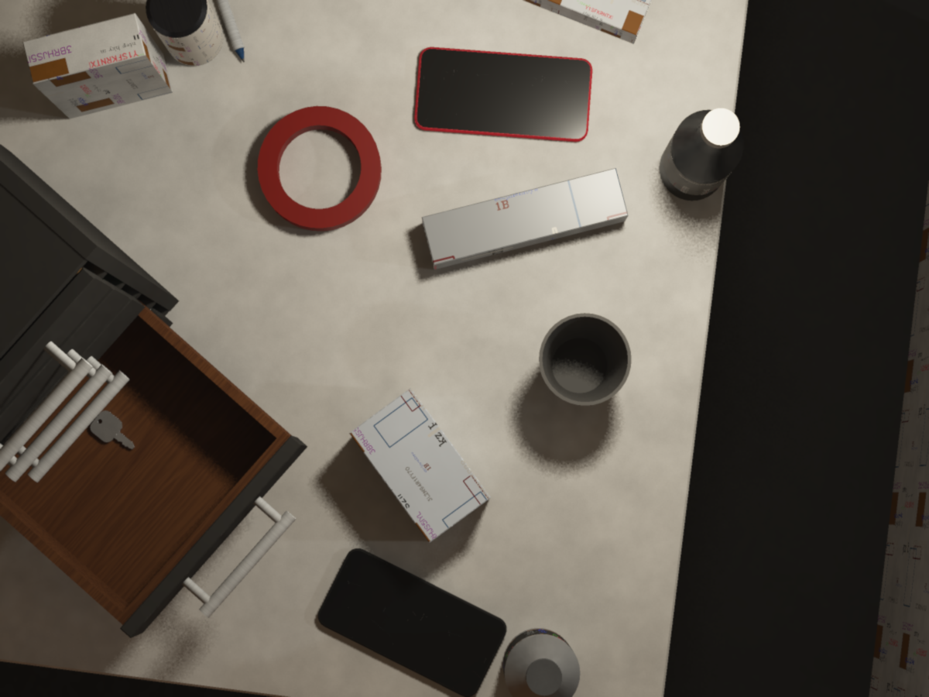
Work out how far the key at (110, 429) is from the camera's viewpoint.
about 1.91 m
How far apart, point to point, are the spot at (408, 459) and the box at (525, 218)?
about 0.24 m
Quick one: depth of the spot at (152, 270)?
about 2.03 m
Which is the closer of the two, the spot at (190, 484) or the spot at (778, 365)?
the spot at (190, 484)
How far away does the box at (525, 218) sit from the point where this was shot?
about 1.99 m
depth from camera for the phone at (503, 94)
about 2.03 m
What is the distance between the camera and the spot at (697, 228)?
about 2.03 m
